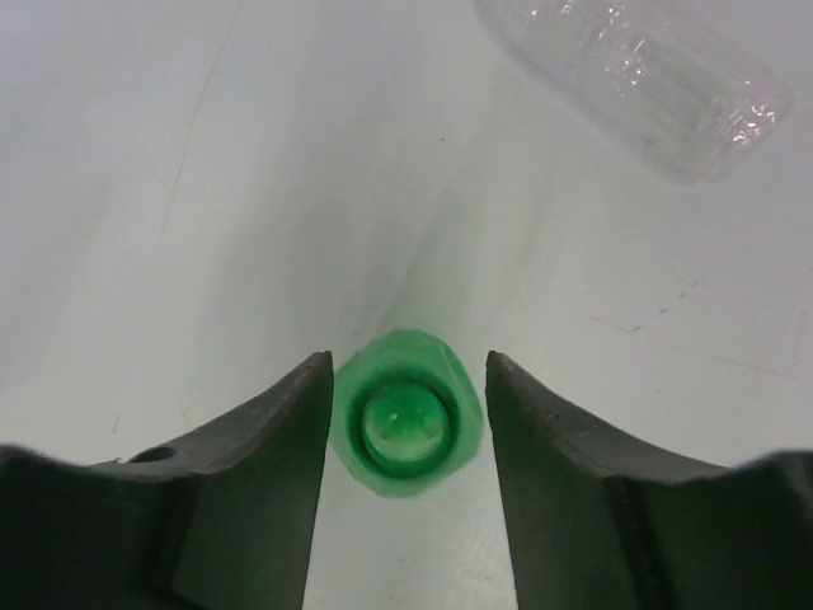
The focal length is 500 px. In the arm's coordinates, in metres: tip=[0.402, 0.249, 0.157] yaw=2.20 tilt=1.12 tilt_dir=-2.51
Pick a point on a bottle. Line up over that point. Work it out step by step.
Bottle: pixel (687, 101)
Where the gripper would land: (416, 393)
Error right in the image ≈ 0.149 m
Error up in the image ≈ 0.150 m
Image right, in the arm's axes = (cos(yaw), sin(yaw)) = (cos(2.20), sin(2.20)) = (-0.589, 0.808)
Image up, in the arm's axes = (-sin(yaw), cos(yaw)) = (-0.808, -0.589)
Move = error right · image right + error up · image up = 0.149 · (-0.589, 0.808) + 0.150 · (-0.808, -0.589) = (-0.209, 0.032) m
Goal = tip + move = (0.402, 0.249) + (-0.209, 0.032) = (0.193, 0.281) m
Distance to move = √((-0.209)² + 0.032²) = 0.211 m
Lined up already (within 0.02 m)? 0.211 ≥ 0.02, so no
